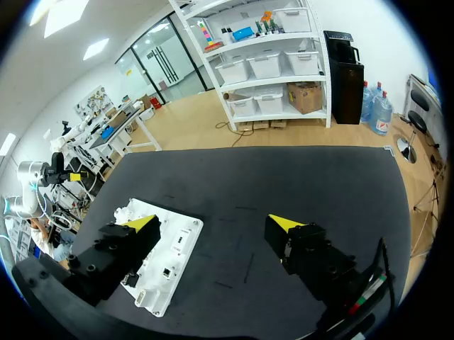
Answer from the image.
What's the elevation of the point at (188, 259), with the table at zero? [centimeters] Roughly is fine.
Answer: 0 centimeters
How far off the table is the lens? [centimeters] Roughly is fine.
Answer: 27 centimeters
